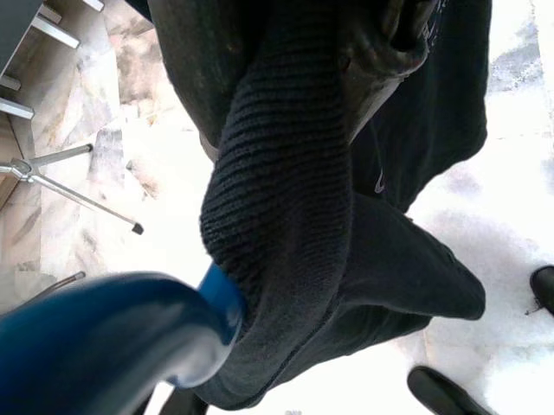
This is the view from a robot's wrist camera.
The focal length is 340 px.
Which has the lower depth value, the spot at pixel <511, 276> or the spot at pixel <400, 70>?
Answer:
the spot at pixel <400, 70>
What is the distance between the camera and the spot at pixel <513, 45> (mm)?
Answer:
about 659 mm
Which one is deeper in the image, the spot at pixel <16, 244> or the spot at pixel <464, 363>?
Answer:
the spot at pixel <16, 244>
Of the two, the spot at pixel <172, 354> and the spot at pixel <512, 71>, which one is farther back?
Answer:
the spot at pixel <512, 71>
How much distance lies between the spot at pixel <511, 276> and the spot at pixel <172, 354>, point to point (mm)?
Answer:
about 709 mm
